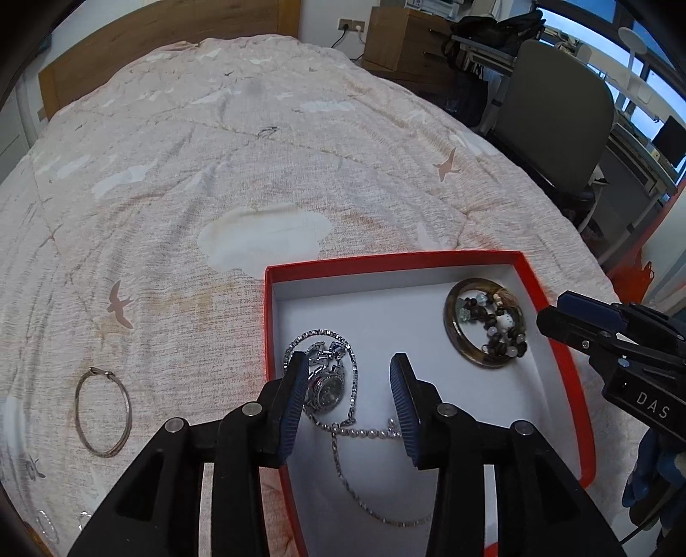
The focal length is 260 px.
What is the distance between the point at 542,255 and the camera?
0.224m

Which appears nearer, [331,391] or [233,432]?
[233,432]

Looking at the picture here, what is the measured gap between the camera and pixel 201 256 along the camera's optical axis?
0.186 m

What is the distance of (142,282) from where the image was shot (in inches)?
6.52

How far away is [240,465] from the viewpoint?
5.3cm

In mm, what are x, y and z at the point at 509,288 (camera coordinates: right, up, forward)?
(143, 2, 204)

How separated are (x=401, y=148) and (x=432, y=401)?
323mm

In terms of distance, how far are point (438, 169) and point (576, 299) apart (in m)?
0.228

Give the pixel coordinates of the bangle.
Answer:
(484, 321)

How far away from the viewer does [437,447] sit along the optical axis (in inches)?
2.58

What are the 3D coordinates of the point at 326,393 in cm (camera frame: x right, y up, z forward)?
(-1.3, -6.1, 15.0)

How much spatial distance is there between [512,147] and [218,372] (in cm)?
101.9

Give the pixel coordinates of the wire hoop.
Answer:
[102,411]

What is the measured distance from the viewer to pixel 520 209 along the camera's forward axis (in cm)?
24.6

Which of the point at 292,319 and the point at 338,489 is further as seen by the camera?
the point at 292,319

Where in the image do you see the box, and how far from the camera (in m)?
(400, 314), 0.188 m

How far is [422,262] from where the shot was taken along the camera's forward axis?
18.1cm

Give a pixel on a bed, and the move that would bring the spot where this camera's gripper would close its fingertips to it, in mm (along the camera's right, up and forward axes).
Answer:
(257, 150), offset (-114, 213, 154)

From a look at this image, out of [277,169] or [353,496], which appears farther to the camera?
[277,169]

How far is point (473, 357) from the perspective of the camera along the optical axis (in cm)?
16.9

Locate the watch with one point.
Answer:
[328, 387]

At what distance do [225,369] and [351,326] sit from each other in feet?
0.292
